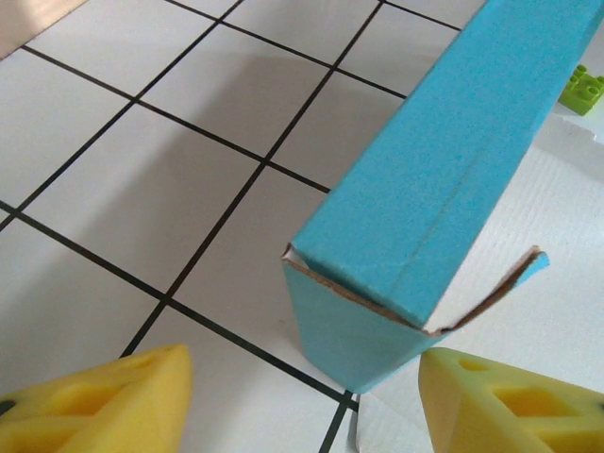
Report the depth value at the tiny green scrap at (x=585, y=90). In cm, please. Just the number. 26.5
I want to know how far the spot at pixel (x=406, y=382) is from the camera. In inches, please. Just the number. 7.0
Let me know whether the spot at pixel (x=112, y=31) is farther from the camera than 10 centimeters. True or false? True
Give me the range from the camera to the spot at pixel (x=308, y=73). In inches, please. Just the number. 10.6
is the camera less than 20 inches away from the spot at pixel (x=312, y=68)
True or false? True
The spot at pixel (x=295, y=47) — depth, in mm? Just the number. 282
